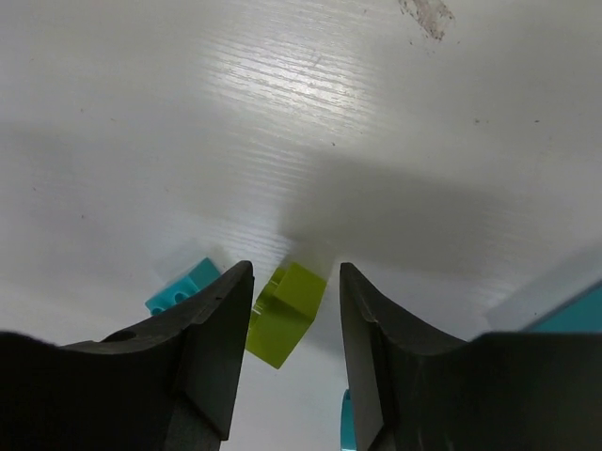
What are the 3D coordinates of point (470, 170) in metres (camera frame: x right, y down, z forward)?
(0.062, -0.020, 0.142)

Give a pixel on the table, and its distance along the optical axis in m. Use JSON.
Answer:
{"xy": [310, 85], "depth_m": 0.144}

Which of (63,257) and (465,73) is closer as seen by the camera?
(465,73)

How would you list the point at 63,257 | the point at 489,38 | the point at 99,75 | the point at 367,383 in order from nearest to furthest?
the point at 367,383, the point at 489,38, the point at 99,75, the point at 63,257

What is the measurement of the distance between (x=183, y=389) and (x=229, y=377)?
4.0 cm

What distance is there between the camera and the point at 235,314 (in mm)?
111

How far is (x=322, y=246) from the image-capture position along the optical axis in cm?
16.5

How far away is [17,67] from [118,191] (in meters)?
0.070

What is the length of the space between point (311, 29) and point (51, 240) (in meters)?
0.172

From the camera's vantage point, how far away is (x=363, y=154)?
0.487ft

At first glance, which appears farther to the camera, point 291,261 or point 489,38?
point 291,261

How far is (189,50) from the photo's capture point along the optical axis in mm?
149

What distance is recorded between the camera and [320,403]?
0.196 m

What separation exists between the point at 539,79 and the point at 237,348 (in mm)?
137

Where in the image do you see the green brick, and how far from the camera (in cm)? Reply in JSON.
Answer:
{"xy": [284, 315], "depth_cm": 14.5}

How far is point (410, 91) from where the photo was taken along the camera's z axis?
137mm

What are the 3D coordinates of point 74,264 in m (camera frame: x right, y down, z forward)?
(-0.127, 0.023, 0.198)

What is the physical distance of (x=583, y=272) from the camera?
146 millimetres

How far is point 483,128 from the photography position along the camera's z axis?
0.136 m
